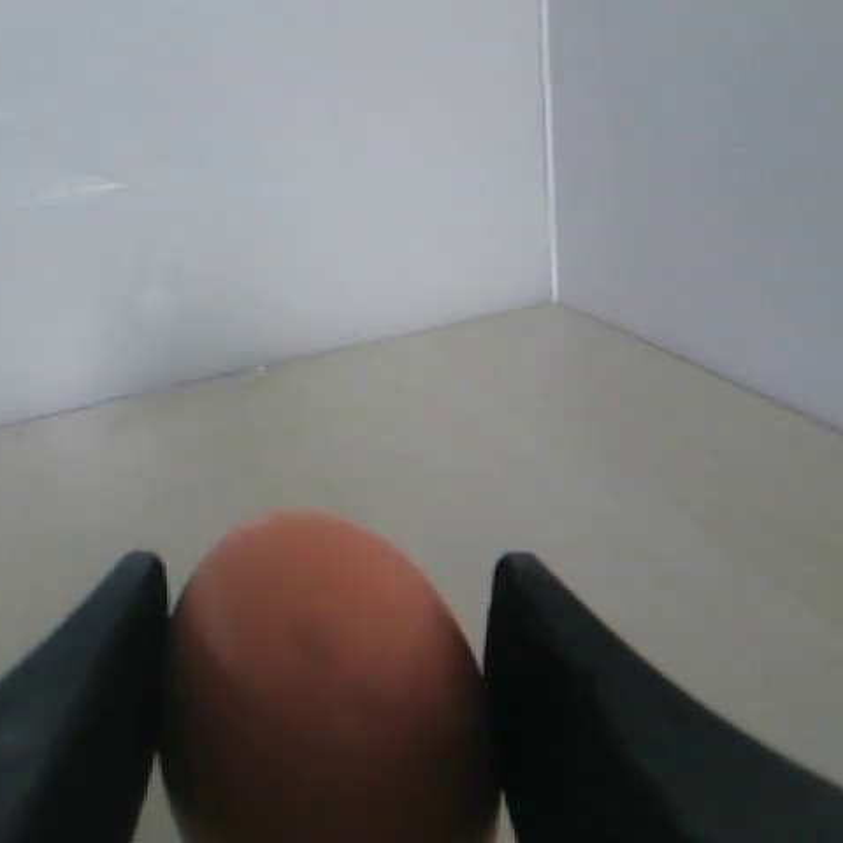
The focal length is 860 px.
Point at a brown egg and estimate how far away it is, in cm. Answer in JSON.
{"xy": [325, 719], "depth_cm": 8.8}
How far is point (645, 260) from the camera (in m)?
0.527
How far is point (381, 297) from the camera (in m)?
0.613
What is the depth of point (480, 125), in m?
0.585
